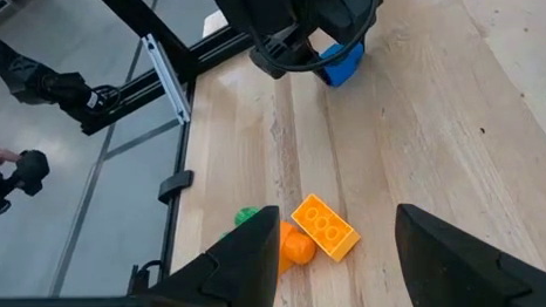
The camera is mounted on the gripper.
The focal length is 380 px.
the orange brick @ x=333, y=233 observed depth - 35.2 cm
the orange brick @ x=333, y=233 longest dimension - 6.5 cm
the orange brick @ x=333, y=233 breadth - 3.1 cm
